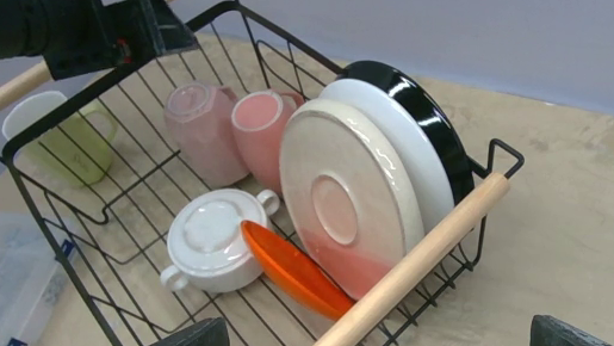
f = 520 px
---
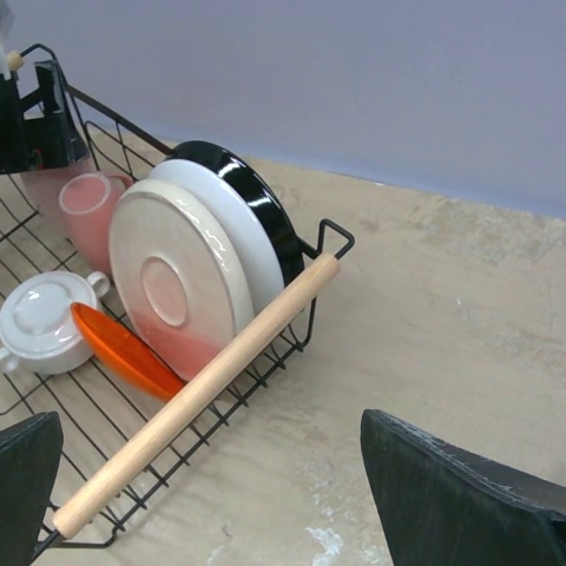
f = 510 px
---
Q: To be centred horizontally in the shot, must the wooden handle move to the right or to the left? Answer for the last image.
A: right
